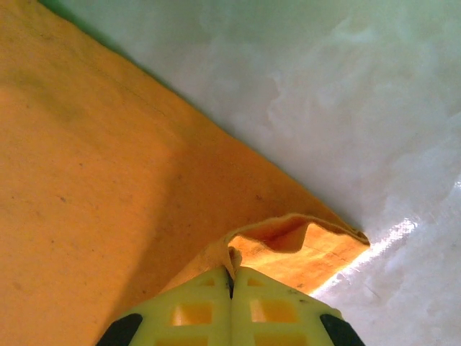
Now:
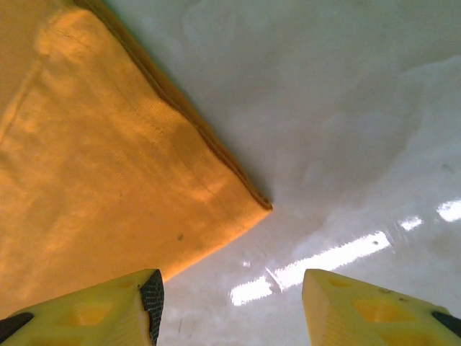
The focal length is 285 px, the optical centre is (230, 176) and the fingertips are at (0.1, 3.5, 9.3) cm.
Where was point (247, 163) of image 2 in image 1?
[335, 204]
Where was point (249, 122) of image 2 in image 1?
[334, 174]
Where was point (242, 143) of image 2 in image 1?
[331, 192]
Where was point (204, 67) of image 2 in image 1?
[290, 141]
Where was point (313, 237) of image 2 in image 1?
[400, 252]
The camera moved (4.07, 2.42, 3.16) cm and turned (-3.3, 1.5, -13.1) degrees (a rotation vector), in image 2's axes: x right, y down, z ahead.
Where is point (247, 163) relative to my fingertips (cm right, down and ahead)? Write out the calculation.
In image 1: (335, 204)
Lens distortion: small
Without the rotation = (335, 204) rotated by (3.3, -1.5, 13.1) degrees = (319, 209)
Parallax in x = 319 - 247 = 72 px
Pixels from centre = 319 - 230 = 89 px
Depth = (focal length * move right - pixels from centre * move ahead) / parallax = (285 * 4.07 - 89 * 3.16) / 72 = (1159.95 - 281.24) / 72 = 878.71 / 72 = 12.2 cm
Right of the camera = (x - centre x) * depth / focal length = (247 - 230) * 12.2 / 285 = 0.7 cm
Down from the camera = (y - centre y) * depth / focal length = (163 - 176) * 12.2 / 285 = -0.6 cm
Offset = (right, down, depth) - fingertips = (0.7, -0.6, 12.2) - (0.1, 3.5, 9.3) = (0.6, -4.1, 2.9) cm
Between the fingers? no
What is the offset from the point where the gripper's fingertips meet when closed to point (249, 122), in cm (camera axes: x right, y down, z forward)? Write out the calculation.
In image 1: (334, 174)
Lens distortion: small
Without the rotation = (334, 174) rotated by (3.3, -1.5, 13.1) degrees = (325, 180)
Parallax in x = 325 - 249 = 76 px
Pixels from centre = 325 - 230 = 95 px
Depth = (focal length * move right - pixels from centre * move ahead) / parallax = (285 * 4.07 - 95 * 3.16) / 76 = (1159.95 - 300.2) / 76 = 859.75 / 76 = 11.3 cm
Right of the camera = (x - centre x) * depth / focal length = (249 - 230) * 11.3 / 285 = 0.8 cm
Down from the camera = (y - centre y) * depth / focal length = (122 - 176) * 11.3 / 285 = -2.1 cm
Offset = (right, down, depth) - fingertips = (0.8, -2.1, 11.3) - (0.1, 3.5, 9.3) = (0.7, -5.6, 2.0) cm
Between the fingers? no
